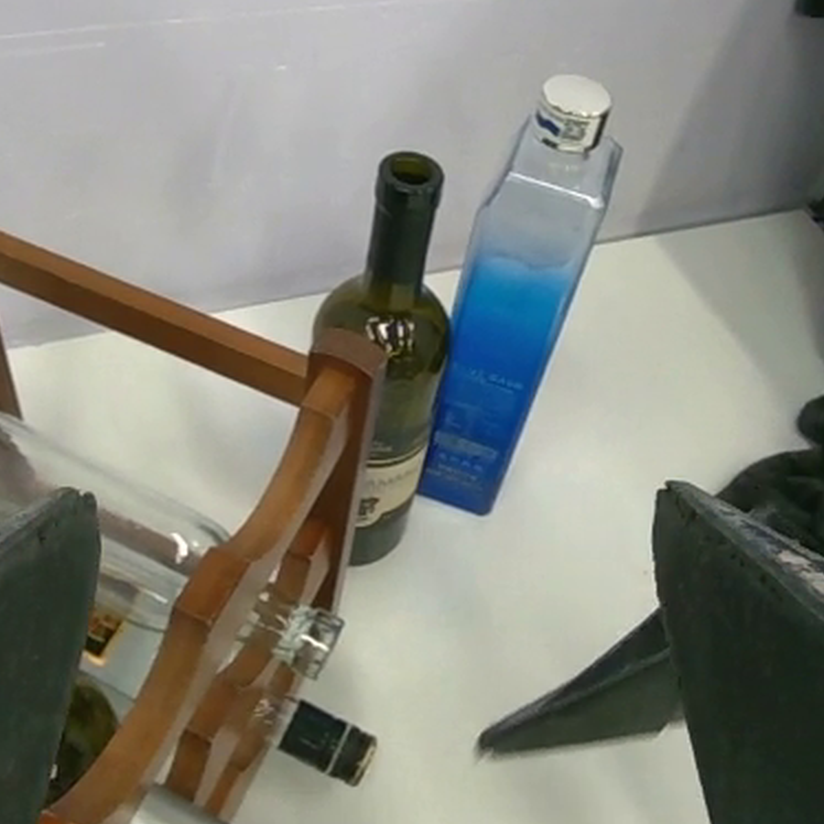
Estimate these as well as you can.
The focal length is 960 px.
Q: Give the horizontal direction the bottle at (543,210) has to move in to be centred in the image.
a: right
b: left
A: b
Q: Would the bottle be narrow enough for fingers opened to 0.1 metres?
a: Yes
b: No
A: a
